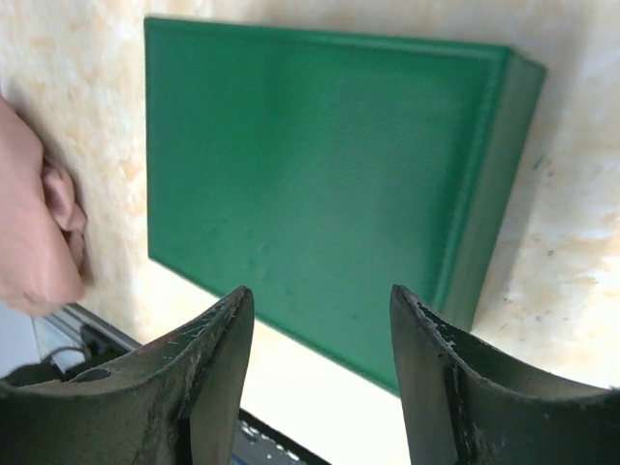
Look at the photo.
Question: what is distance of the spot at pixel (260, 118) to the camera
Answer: 0.225 m

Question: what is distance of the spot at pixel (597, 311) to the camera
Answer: 0.228 m

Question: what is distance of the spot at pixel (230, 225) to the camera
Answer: 0.258 m

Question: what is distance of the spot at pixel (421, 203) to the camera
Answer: 0.181 m

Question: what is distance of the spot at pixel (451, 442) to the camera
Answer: 0.074 m

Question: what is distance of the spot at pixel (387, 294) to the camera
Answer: 0.201 m

